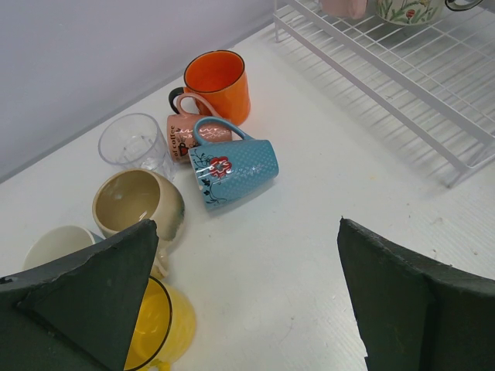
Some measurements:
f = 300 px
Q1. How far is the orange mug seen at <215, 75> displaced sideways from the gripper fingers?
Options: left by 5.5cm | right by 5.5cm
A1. left by 5.5cm

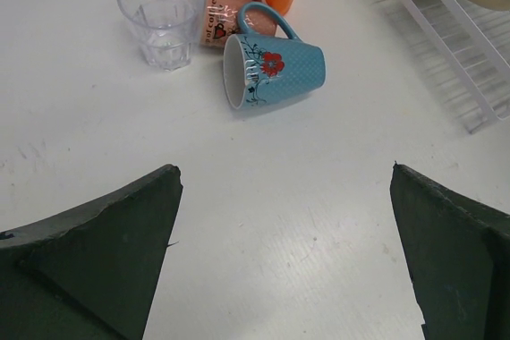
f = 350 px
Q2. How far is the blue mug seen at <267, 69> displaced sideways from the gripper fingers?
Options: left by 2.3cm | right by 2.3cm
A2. left by 2.3cm

